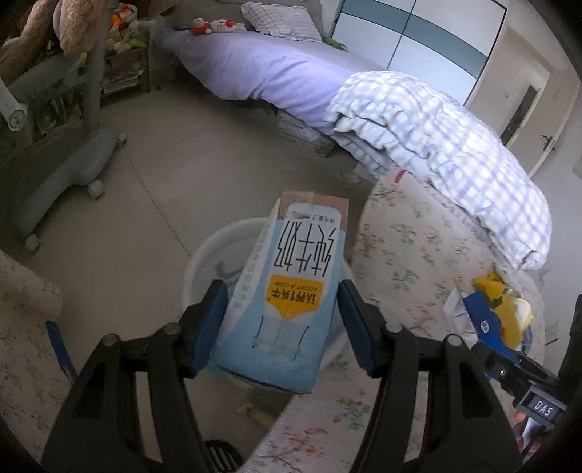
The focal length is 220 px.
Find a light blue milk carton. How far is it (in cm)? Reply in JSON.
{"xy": [277, 319], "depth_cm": 10.0}
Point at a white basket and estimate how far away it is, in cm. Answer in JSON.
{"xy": [221, 258], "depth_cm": 27.6}
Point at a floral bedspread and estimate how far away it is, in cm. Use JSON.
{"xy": [419, 247], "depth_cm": 29.6}
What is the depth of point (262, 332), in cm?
9.6
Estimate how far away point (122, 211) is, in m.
0.550
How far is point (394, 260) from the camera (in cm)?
26.8
